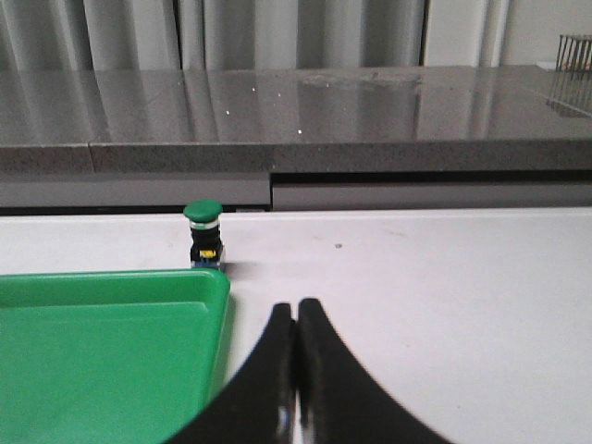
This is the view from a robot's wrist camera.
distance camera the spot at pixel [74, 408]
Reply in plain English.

Its depth is about 32.5 cm.

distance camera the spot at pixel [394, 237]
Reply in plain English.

Its depth is about 54.3 cm.

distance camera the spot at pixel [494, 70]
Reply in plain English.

Its depth is about 102.1 cm.

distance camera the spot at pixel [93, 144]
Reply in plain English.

Its depth is about 56.6 cm.

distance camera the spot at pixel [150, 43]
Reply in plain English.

Its depth is about 106.0 cm.

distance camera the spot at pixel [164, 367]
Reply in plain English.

Its depth is about 35.9 cm.

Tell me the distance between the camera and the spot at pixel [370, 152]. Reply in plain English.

56.8 cm.

